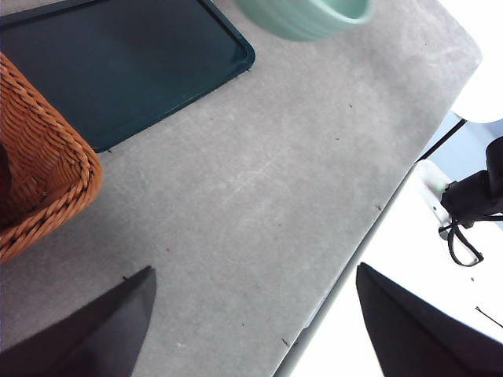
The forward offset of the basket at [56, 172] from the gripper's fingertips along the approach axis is 6.3 inches.
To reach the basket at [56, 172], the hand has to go left.
